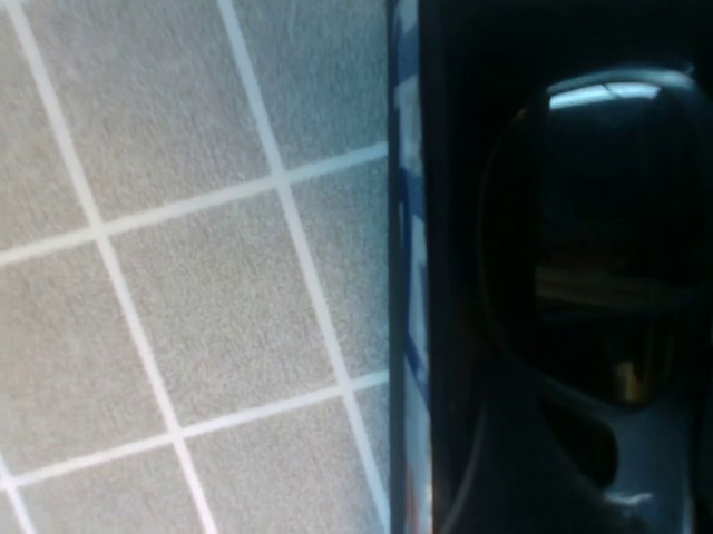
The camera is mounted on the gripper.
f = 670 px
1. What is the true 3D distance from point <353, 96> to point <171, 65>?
3.7 cm
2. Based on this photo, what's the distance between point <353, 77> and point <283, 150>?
2.1 cm
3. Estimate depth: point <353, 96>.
13.9 cm
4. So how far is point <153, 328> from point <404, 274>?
5.6 cm
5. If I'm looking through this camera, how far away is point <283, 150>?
14.0 cm
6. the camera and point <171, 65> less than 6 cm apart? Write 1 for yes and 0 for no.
0
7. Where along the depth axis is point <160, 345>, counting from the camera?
14.7 cm
